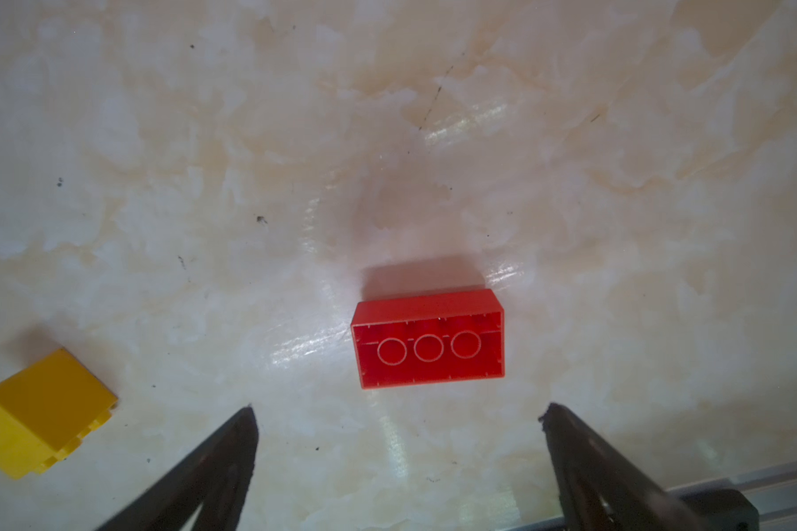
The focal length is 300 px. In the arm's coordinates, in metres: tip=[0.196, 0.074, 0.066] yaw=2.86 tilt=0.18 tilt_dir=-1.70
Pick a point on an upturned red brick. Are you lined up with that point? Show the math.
Upturned red brick: pixel (428, 340)
Spot straight below the gripper: (401, 357)
Gap right in the picture: about 0.012 m
Gap up in the picture: about 0.006 m
Picture right, in the arm's axes = (cos(yaw), sin(yaw)) = (cos(2.86), sin(2.86)) = (-0.961, 0.278)
Picture up, in the arm's axes = (-sin(yaw), cos(yaw)) = (-0.278, -0.961)
Move = gap right * picture right + gap up * picture up = 0.012 * (-0.961, 0.278) + 0.006 * (-0.278, -0.961) = (-0.013, -0.002) m
Goal = tip + move = (0.196, 0.074) + (-0.013, -0.002) = (0.183, 0.072) m
Length of the move = sqrt((-0.013)^2 + (-0.002)^2) = 0.013 m
Lined up (within 0.02 m)? 0.013 < 0.02, so yes
